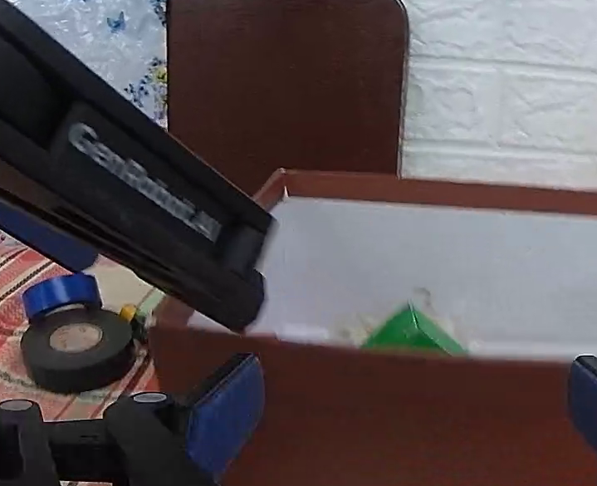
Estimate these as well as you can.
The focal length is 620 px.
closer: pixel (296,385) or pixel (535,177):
pixel (296,385)
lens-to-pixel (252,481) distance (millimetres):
228
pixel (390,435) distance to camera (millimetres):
201
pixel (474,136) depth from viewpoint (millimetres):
518
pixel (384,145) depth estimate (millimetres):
508
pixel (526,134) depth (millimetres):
510
